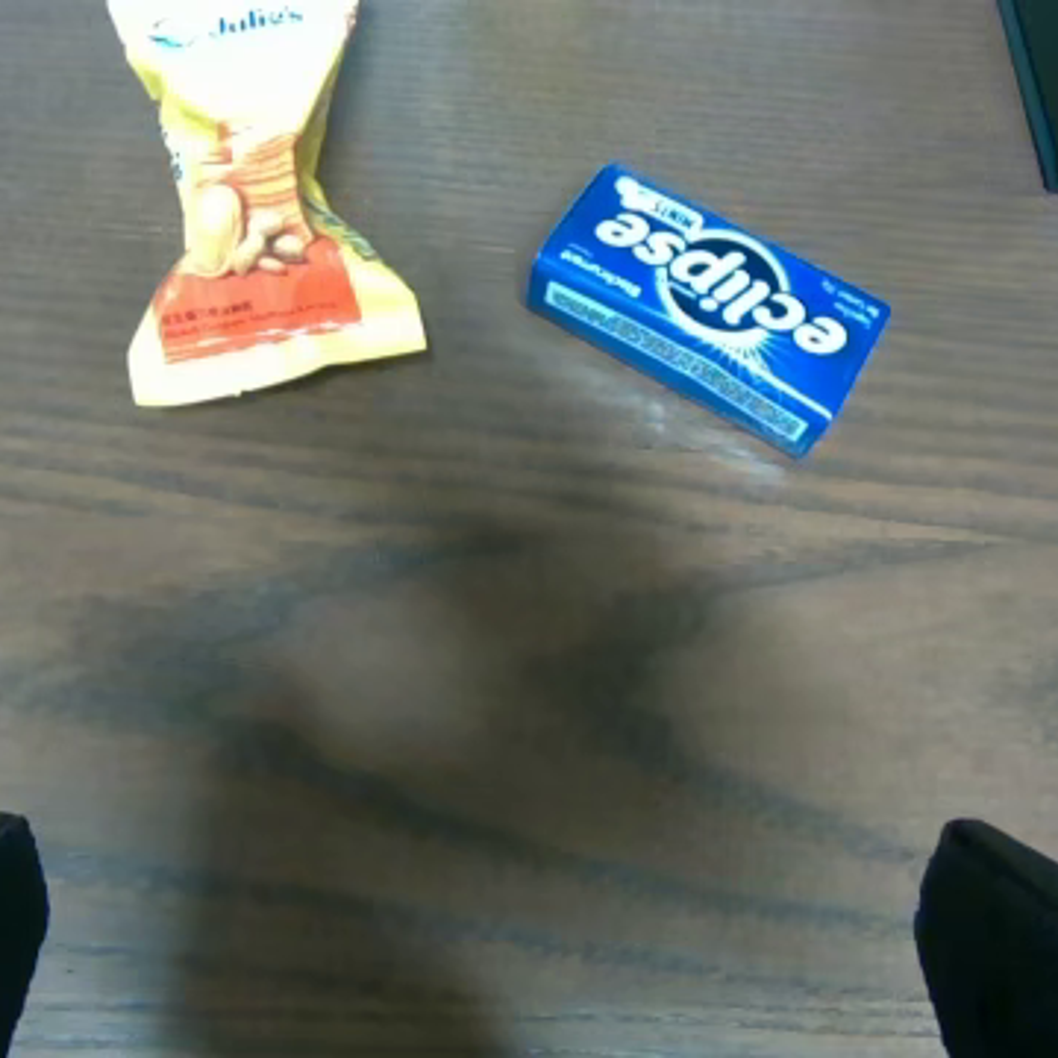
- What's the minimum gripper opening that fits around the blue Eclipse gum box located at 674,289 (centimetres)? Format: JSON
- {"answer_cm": 3.9}
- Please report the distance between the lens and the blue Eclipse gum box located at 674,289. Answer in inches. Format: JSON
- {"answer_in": 8.5}
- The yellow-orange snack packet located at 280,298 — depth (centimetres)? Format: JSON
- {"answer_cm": 21.0}
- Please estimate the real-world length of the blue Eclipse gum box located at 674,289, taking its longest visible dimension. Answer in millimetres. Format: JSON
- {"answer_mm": 75}
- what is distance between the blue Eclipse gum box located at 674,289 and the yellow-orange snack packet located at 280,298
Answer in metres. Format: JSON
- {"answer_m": 0.088}
